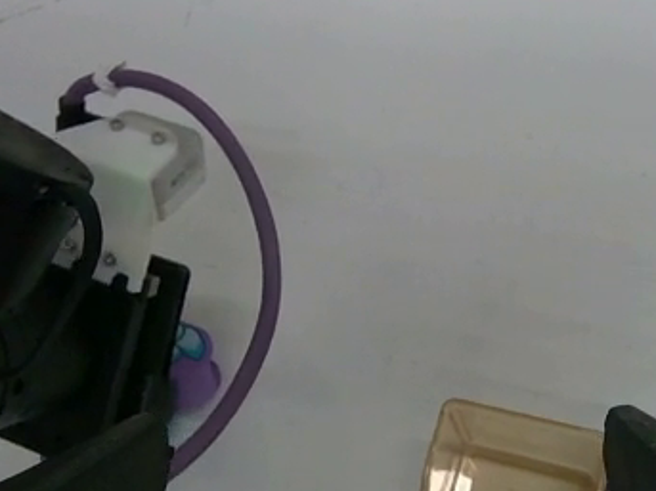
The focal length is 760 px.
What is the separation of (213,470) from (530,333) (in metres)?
0.199

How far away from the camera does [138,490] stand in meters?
0.133

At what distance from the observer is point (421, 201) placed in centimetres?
48.4

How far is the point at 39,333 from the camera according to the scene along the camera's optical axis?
0.943 ft

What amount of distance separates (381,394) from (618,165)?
20.4 cm

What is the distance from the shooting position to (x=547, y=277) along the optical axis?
435mm

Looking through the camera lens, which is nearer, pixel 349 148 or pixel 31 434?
pixel 31 434

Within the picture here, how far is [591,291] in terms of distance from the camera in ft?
1.388

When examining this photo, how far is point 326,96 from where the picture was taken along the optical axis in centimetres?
54.8

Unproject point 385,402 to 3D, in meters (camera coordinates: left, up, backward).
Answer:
(-0.033, -0.089, -0.424)

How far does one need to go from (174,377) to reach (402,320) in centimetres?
13.4

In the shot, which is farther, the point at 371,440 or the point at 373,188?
the point at 373,188

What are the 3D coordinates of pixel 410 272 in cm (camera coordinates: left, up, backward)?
(-5.1, -1.7, -46.2)

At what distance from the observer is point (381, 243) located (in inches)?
18.80

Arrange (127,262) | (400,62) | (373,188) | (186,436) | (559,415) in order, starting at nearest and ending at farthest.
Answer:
(127,262) < (559,415) < (186,436) < (373,188) < (400,62)

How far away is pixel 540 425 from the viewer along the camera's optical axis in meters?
0.332

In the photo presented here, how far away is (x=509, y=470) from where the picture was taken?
15.17 inches

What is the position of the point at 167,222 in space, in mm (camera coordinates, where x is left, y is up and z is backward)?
(107, 14, -531)

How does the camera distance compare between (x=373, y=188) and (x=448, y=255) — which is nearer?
(x=448, y=255)

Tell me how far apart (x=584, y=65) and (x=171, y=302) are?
0.322 metres

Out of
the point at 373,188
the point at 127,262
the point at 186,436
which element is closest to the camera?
the point at 127,262

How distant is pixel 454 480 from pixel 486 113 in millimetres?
244

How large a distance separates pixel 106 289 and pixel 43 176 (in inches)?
3.91
